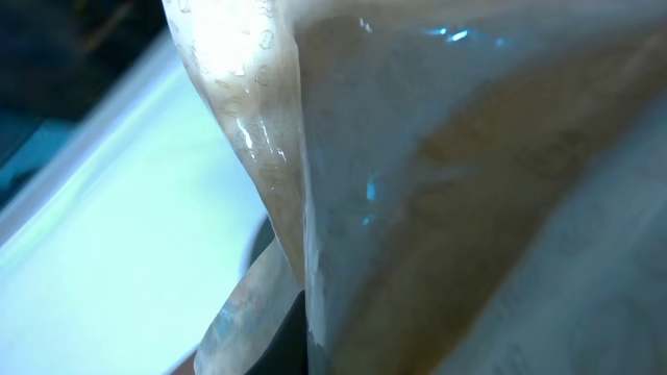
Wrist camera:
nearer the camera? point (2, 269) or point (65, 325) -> point (2, 269)
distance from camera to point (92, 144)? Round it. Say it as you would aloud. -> thirty-four centimetres
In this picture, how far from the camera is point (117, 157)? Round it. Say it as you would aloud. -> thirty-five centimetres
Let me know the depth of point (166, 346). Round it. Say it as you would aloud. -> sixty centimetres
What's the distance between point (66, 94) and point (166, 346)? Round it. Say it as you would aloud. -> forty-seven centimetres
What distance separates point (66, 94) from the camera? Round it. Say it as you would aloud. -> thirty-three centimetres
